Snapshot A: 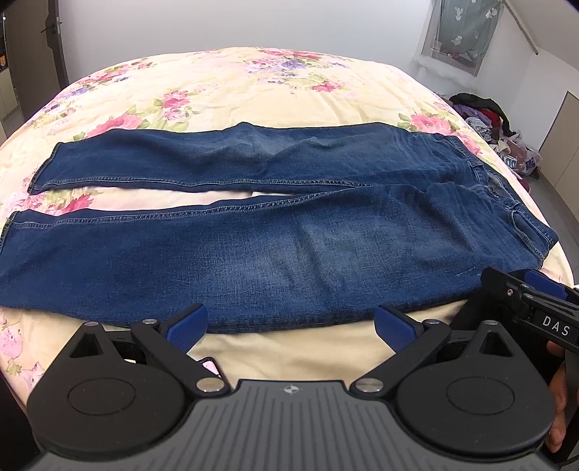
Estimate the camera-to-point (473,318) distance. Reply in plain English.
Maybe 23.2 centimeters.
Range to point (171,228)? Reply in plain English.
Looks like 34.0 centimeters.
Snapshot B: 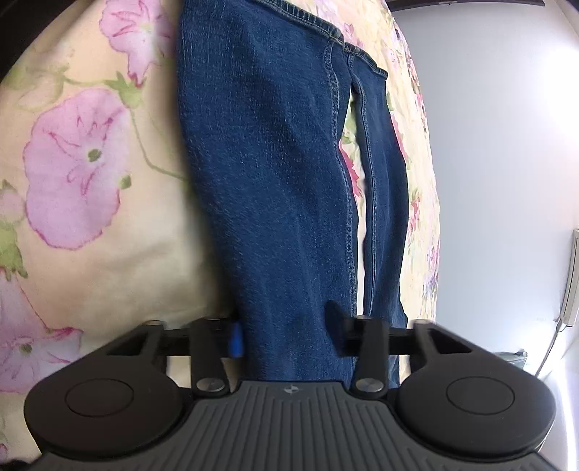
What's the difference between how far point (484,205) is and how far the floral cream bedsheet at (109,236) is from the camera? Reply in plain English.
140.6 centimeters more distance.
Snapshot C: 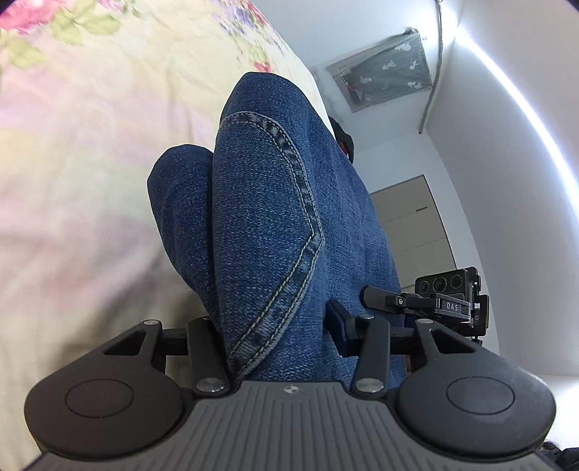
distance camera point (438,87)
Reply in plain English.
I'd say 271.8 centimeters.
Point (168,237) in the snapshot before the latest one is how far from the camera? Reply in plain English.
It's roughly 11.2 centimeters from the lens.
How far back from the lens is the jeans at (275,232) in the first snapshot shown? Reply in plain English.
The jeans at (275,232) in the first snapshot shown sits about 35.9 centimeters away.
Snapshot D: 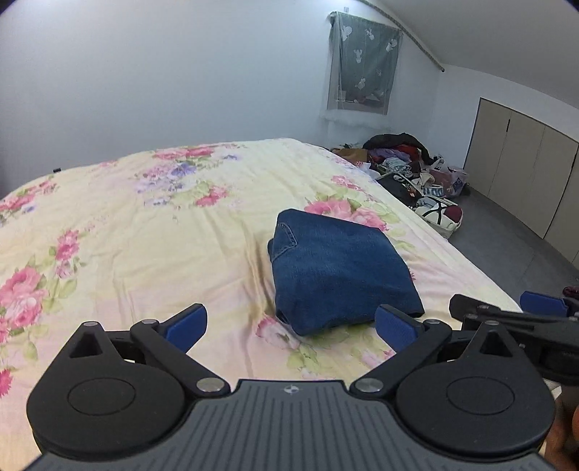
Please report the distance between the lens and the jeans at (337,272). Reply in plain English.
42.7 centimeters.
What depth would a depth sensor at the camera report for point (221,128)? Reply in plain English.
221.0 centimeters, roughly.
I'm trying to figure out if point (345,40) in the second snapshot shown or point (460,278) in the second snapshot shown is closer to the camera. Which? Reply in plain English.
Point (345,40) in the second snapshot shown is in front.
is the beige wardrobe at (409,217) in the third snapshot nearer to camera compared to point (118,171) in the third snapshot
nope
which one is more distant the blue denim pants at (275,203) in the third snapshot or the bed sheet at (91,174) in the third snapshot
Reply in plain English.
Farther: the bed sheet
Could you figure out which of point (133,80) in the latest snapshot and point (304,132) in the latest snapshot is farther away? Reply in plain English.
The farther one is point (304,132) in the latest snapshot.
